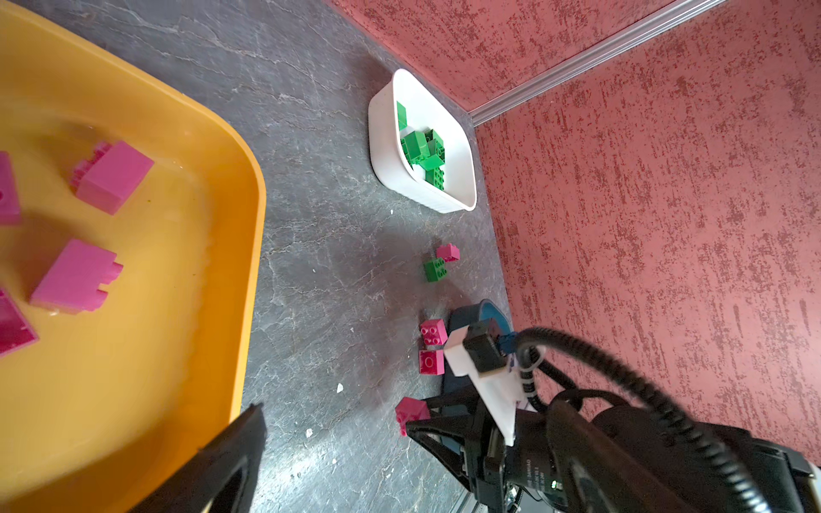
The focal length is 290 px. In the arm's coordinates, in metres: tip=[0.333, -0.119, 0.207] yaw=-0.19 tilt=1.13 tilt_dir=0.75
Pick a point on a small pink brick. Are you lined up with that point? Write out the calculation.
Small pink brick: pixel (84, 268)
Spot straight below the gripper: (222, 398)
Error right in the picture ≈ -0.074 m
Error up in the picture ≈ 0.063 m
Picture right, in the arm's axes = (cos(yaw), sin(yaw)) = (cos(-0.19), sin(-0.19)) = (0.982, -0.189)
Picture up, in the arm's axes = (-sin(yaw), cos(yaw)) = (0.189, 0.982)
Move = error right × picture right + error up × picture up = -0.074 × (0.982, -0.189) + 0.063 × (0.189, 0.982) = (-0.061, 0.076) m
Target = tip + move = (0.333, -0.119) + (-0.061, 0.076) = (0.272, -0.043) m
Distance to move = √((-0.061)² + 0.076²) = 0.097 m
Lined up (within 0.02 m)? 0.097 ≥ 0.02, so no
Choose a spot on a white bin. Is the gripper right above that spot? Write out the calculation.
White bin: pixel (403, 178)
Spot straight below the gripper: (222, 398)
Error right in the picture ≈ 0.186 m
Error up in the picture ≈ 0.248 m
Picture right, in the arm's axes = (cos(yaw), sin(yaw)) = (cos(-0.19), sin(-0.19)) = (0.982, -0.189)
Picture up, in the arm's axes = (-sin(yaw), cos(yaw)) = (0.189, 0.982)
Move = error right × picture right + error up × picture up = 0.186 × (0.982, -0.189) + 0.248 × (0.189, 0.982) = (0.230, 0.208) m
Target = tip + move = (0.333, -0.119) + (0.230, 0.208) = (0.563, 0.089) m
Distance to move = √(0.230² + 0.208²) = 0.310 m
Lined up (within 0.02 m)? 0.310 ≥ 0.02, so no
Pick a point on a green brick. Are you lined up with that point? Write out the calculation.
Green brick: pixel (434, 268)
Spot straight below the gripper: (222, 398)
Error right in the picture ≈ 0.308 m
Error up in the picture ≈ 0.162 m
Picture right, in the arm's axes = (cos(yaw), sin(yaw)) = (cos(-0.19), sin(-0.19)) = (0.982, -0.189)
Picture up, in the arm's axes = (-sin(yaw), cos(yaw)) = (0.189, 0.982)
Move = error right × picture right + error up × picture up = 0.308 × (0.982, -0.189) + 0.162 × (0.189, 0.982) = (0.333, 0.101) m
Target = tip + move = (0.333, -0.119) + (0.333, 0.101) = (0.666, -0.018) m
Distance to move = √(0.333² + 0.101²) = 0.348 m
Lined up (within 0.02 m)? 0.348 ≥ 0.02, so no
